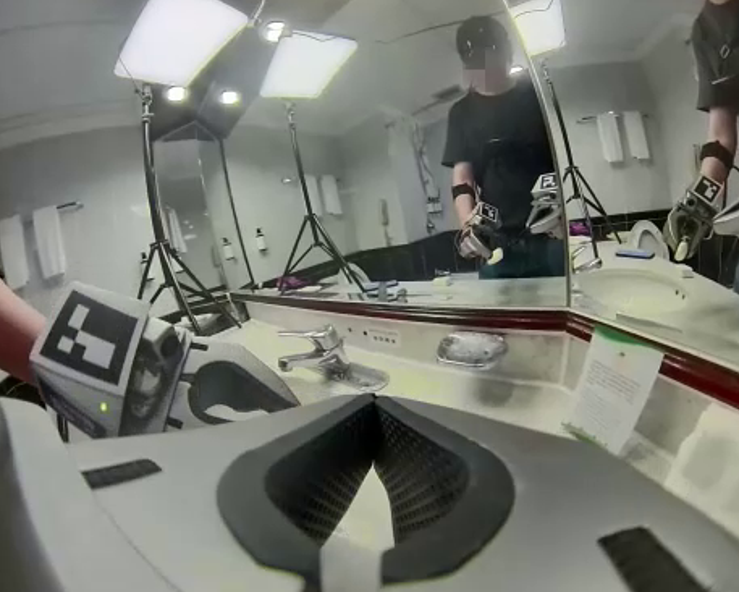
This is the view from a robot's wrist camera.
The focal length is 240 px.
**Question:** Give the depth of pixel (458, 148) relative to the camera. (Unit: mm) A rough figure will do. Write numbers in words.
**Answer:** eight hundred forty-five millimetres

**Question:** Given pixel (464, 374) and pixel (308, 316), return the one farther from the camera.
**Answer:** pixel (308, 316)

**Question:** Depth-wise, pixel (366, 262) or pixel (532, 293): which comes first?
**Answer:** pixel (532, 293)

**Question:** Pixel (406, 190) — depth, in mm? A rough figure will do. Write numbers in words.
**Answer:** two thousand eighty millimetres

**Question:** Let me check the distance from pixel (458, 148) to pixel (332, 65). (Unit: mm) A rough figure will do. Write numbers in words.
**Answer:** six hundred sixteen millimetres

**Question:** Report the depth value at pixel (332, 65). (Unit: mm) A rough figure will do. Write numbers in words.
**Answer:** seven hundred sixteen millimetres

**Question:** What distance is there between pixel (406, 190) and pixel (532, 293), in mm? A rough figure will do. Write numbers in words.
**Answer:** one thousand six hundred eighty-four millimetres

